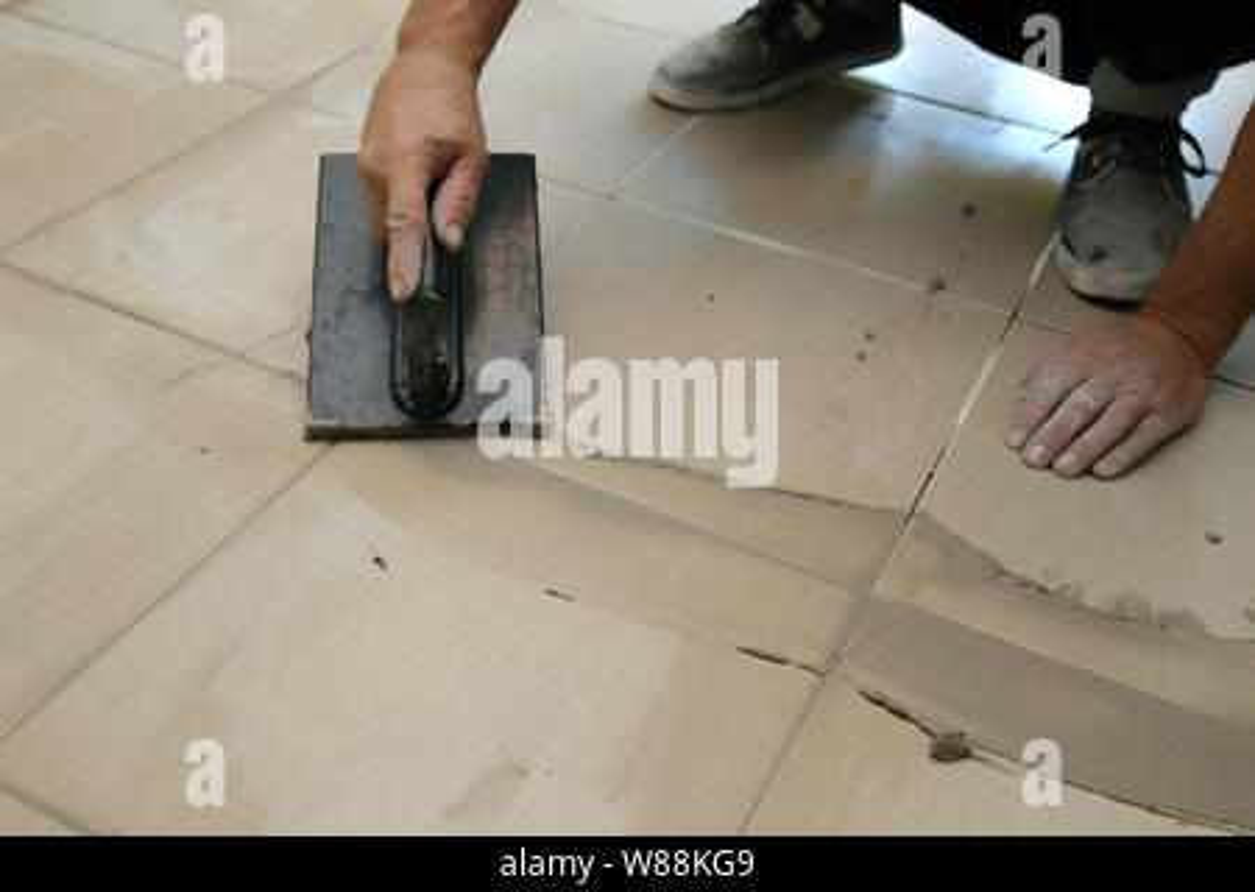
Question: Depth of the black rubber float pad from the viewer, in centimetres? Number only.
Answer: 97.9

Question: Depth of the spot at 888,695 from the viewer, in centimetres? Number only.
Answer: 83.3

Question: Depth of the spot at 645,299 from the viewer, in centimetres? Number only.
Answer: 105.3

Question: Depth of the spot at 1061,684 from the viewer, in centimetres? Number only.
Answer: 83.9

